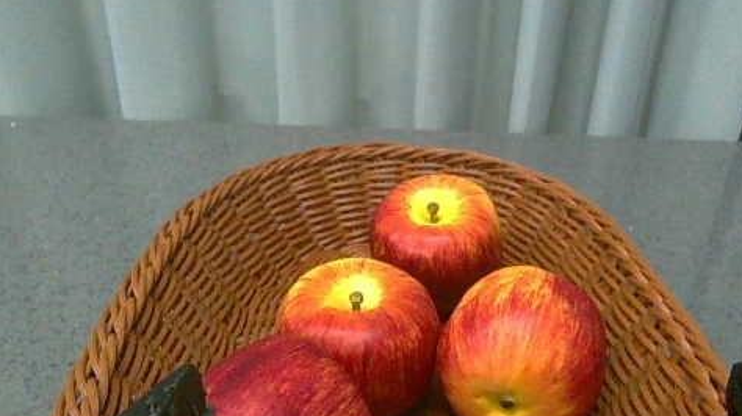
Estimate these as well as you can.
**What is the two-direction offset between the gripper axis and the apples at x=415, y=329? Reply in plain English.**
Move the gripper 2 mm left and 86 mm down.

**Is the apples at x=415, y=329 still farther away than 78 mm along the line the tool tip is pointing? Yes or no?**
Yes.

